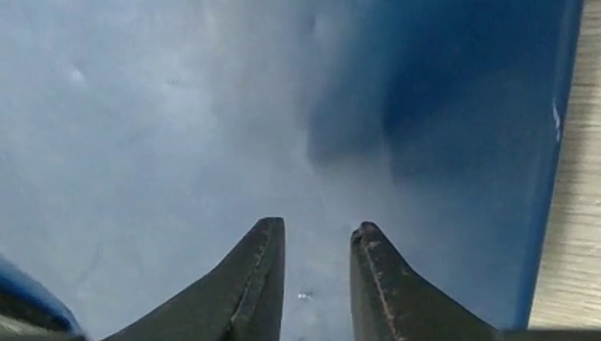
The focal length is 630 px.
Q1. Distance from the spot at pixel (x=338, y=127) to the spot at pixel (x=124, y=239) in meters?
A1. 0.077 m

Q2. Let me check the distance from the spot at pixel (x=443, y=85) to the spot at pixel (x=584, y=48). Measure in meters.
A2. 0.074 m

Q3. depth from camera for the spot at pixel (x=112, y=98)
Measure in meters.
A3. 0.158 m

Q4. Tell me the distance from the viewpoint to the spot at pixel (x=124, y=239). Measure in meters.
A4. 0.187 m

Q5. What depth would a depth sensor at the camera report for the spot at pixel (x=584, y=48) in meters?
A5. 0.187 m

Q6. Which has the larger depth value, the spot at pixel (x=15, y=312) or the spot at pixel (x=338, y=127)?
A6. the spot at pixel (x=15, y=312)

